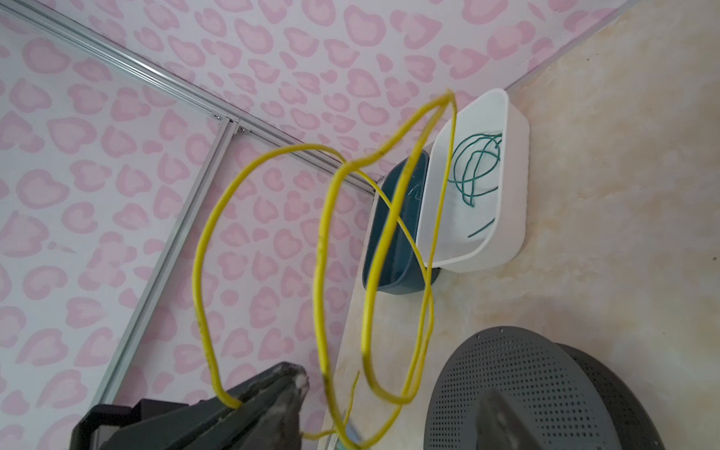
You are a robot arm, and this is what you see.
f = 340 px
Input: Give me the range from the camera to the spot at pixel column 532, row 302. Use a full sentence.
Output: The camera depth at the spot at pixel column 532, row 302 is 37.6 centimeters.
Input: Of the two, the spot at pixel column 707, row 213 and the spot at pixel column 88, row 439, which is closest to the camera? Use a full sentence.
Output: Between the spot at pixel column 707, row 213 and the spot at pixel column 88, row 439, the one more in the foreground is the spot at pixel column 88, row 439.
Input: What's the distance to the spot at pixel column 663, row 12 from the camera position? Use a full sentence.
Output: The camera depth at the spot at pixel column 663, row 12 is 34.6 centimeters.
